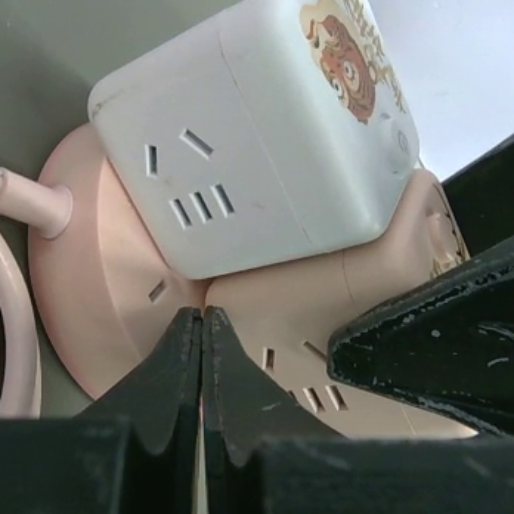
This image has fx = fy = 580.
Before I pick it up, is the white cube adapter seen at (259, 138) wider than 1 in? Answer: Yes
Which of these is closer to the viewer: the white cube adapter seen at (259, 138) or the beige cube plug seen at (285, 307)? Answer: white cube adapter
